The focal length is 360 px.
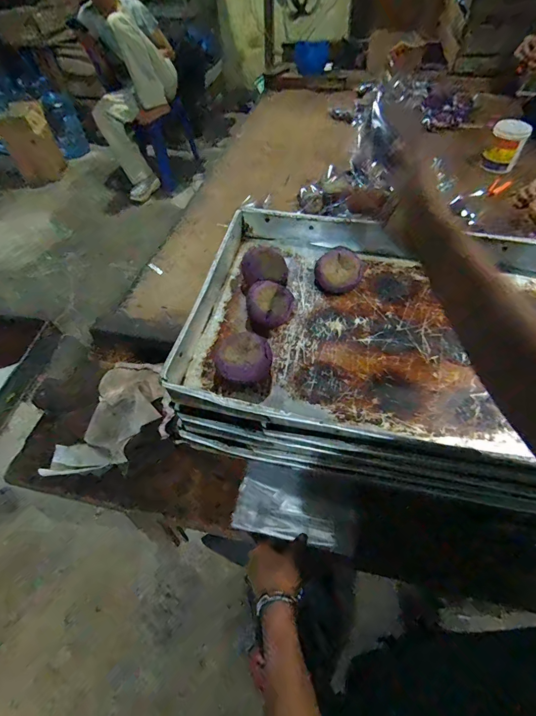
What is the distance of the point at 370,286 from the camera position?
640 mm

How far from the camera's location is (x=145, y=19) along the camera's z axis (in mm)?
2037

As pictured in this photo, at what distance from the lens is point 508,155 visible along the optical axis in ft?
3.92

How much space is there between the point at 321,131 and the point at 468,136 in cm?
60.3

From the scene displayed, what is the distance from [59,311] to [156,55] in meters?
1.53

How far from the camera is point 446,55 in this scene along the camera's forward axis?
1792mm

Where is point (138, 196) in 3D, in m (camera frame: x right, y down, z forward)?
(-0.821, -1.019, 2.270)

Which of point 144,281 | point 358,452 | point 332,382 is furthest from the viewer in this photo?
point 144,281

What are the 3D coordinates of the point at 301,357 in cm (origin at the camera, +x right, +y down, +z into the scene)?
(5.2, -0.1, 55.8)

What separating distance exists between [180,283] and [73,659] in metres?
1.17

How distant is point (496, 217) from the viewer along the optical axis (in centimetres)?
100.6

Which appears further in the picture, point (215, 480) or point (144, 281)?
point (144, 281)

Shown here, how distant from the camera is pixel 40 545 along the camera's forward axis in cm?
145.7

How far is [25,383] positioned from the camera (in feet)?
4.95

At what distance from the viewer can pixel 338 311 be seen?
0.61 metres

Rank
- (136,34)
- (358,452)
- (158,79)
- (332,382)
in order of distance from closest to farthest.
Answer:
1. (358,452)
2. (332,382)
3. (136,34)
4. (158,79)

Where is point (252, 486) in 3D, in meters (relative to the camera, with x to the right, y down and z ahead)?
(-0.027, 0.217, 0.610)

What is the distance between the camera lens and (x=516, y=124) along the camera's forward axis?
1166 mm

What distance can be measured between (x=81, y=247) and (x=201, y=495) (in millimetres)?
1946

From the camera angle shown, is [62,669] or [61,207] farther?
[61,207]

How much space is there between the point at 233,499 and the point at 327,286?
39.4cm

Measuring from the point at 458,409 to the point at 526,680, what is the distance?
0.33 meters
